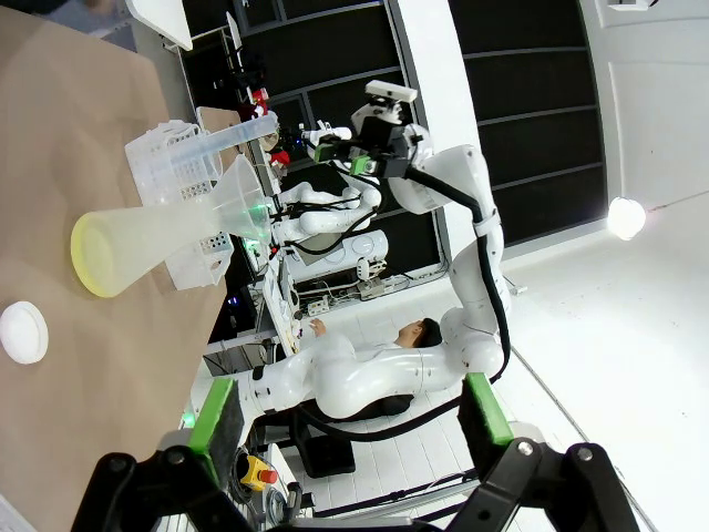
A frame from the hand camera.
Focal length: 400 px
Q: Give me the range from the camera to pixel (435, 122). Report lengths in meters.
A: Approx. 4.022 m.
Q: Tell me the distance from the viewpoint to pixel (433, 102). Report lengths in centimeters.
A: Approx. 392.1 cm.
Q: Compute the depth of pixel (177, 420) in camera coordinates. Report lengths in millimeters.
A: Approx. 512 mm.
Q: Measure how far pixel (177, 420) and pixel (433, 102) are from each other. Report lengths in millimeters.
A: Approx. 4113 mm.
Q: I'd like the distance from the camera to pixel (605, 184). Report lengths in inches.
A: Approx. 186.0 in.
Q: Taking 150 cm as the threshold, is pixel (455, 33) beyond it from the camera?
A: Yes.
